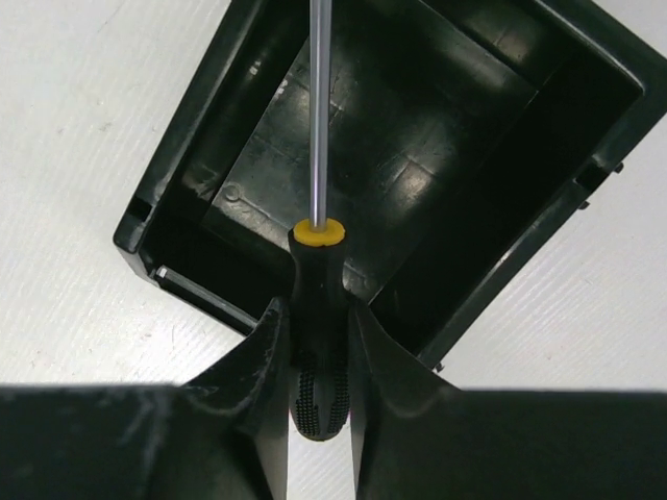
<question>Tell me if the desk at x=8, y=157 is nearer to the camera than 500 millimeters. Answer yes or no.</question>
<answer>Yes</answer>
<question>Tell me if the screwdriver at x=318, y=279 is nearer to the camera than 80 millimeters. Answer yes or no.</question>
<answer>No</answer>
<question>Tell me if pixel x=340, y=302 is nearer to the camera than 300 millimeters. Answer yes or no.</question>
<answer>Yes</answer>
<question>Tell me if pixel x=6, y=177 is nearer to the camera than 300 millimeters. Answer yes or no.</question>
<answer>Yes</answer>
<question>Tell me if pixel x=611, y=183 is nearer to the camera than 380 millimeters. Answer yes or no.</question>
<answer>Yes</answer>
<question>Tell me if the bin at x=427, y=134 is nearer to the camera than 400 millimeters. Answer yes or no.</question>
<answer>Yes</answer>
